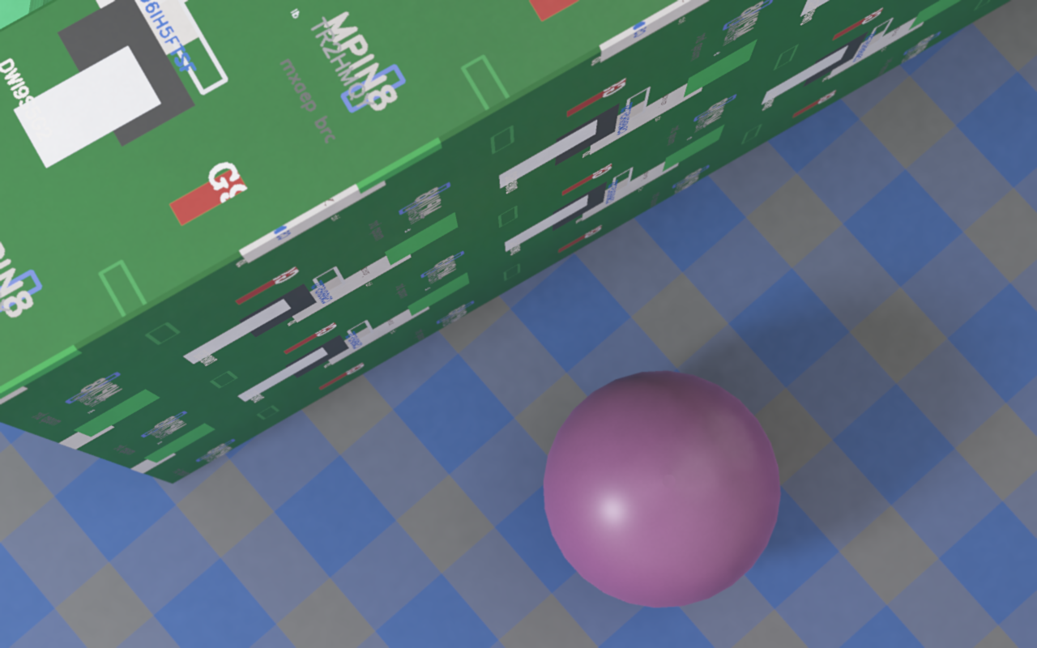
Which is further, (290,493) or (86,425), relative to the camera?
(290,493)

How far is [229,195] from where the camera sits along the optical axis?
32.9 cm

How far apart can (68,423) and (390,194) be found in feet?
0.26

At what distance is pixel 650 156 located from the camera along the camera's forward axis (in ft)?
1.47

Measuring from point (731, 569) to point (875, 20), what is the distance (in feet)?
0.43

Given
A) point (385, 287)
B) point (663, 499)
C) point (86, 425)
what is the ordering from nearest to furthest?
point (86, 425) → point (385, 287) → point (663, 499)

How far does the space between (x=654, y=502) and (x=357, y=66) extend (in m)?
0.15

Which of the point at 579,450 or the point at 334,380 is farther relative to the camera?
the point at 334,380

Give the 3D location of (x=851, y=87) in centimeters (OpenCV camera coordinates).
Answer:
(8.6, -6.1, 51.2)

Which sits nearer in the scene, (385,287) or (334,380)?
(385,287)

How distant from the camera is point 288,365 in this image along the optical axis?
442mm

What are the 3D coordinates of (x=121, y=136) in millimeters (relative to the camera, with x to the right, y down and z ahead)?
(-66, -31, 330)

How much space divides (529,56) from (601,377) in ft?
0.62

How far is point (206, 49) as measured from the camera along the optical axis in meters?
0.33

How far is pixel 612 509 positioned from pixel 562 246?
0.08 meters

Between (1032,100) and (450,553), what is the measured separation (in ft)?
0.63

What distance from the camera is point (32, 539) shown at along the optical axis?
0.51 metres

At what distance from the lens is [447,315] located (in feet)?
1.63

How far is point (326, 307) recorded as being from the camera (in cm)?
40.5

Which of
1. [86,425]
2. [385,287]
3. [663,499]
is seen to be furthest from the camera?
[663,499]

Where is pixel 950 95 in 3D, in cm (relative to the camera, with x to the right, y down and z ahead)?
(11.3, -6.0, 52.0)

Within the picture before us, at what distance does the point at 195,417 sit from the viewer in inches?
17.27

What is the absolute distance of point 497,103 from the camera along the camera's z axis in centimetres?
33.0
